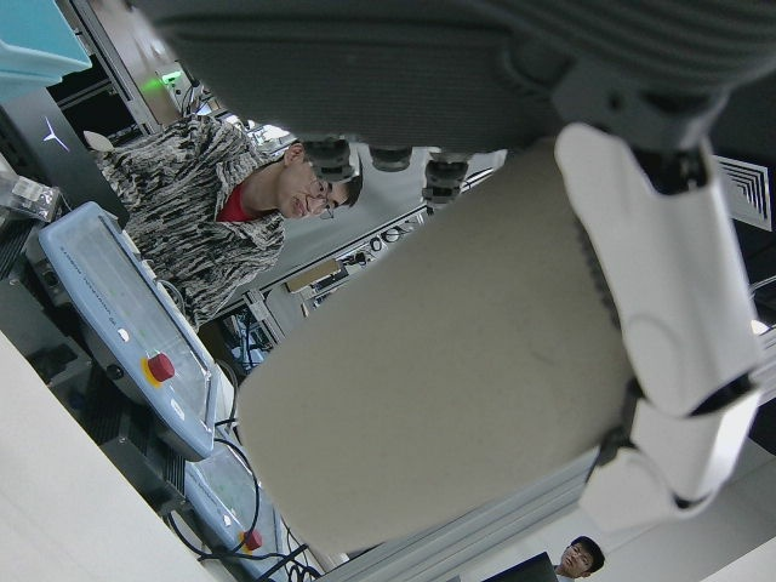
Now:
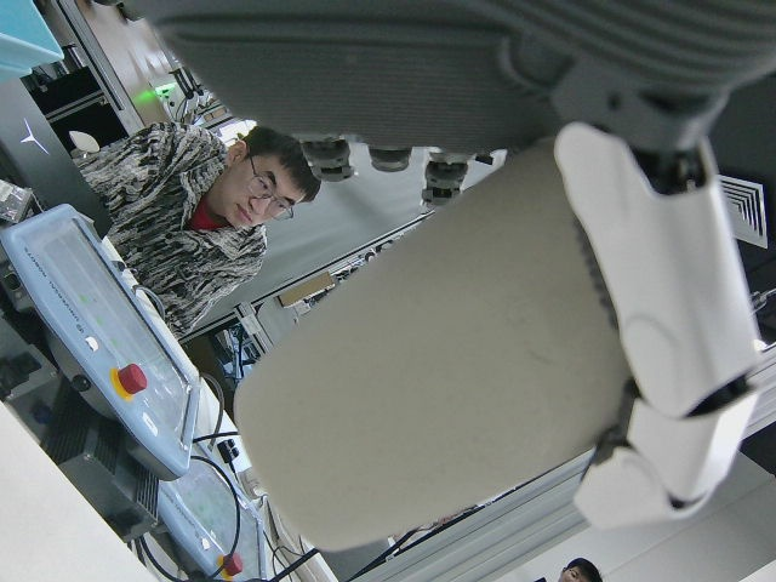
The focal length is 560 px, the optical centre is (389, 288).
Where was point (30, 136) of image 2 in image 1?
[52, 134]
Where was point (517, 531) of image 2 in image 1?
[520, 507]
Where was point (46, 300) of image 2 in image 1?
[82, 295]
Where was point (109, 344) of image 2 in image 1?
[138, 335]
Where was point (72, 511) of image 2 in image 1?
[115, 488]
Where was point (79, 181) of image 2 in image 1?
[98, 178]
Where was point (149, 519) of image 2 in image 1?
[178, 497]
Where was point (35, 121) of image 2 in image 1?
[55, 119]
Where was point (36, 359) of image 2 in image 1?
[73, 350]
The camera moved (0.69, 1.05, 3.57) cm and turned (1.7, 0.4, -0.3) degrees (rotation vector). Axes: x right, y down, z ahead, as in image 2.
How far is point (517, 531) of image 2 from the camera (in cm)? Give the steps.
Same point in image 1: (520, 507)
Lens distortion: small
Corrected for the turn = (520, 507) rotated by (-1.7, -0.4, 0.3) degrees = (516, 527)
Shift in y = 527 - 531 = -4 px, too small to triangulate
Depth by eye ≈ 54.1 cm
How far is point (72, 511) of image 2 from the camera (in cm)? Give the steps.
Same point in image 1: (115, 488)
Lens distortion: small
Corrected for the turn = (115, 488) rotated by (-1.7, -0.4, 0.3) degrees = (106, 506)
Shift in x = 106 - 72 = 34 px
Pixels from centre = 106 - 389 = -283 px
Depth = (focal length × move right - pixels from centre × move ahead) / shift = (560 × 0.69 - (-283) × 3.57) / 34 = (386.4 - (-1010.31)) / 34 = 1396.71 / 34 = 41.1 cm
